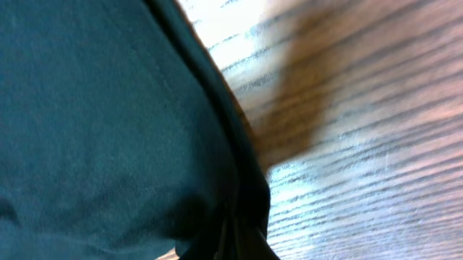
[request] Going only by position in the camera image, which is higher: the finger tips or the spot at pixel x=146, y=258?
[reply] the finger tips
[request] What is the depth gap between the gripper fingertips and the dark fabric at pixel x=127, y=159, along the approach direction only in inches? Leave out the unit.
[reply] 0.7
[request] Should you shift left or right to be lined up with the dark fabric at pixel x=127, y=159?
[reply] left
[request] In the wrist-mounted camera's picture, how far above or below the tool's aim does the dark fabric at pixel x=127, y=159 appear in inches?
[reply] up: 0.6
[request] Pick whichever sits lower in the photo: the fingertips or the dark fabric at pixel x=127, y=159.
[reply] the fingertips
